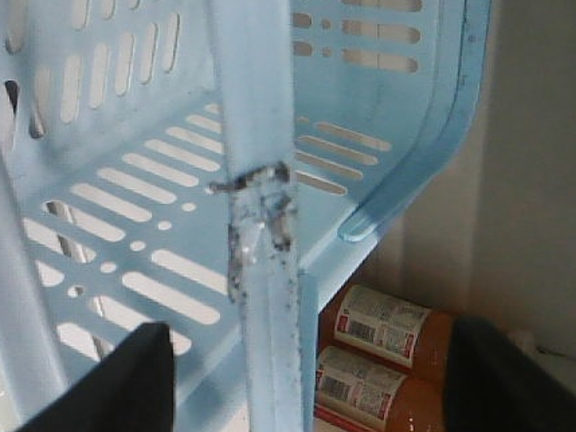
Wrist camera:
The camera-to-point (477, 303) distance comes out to 690 millimetres.
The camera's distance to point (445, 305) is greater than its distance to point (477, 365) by 613 millimetres.
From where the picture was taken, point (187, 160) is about 344 millimetres away.
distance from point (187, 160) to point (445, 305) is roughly 451 millimetres
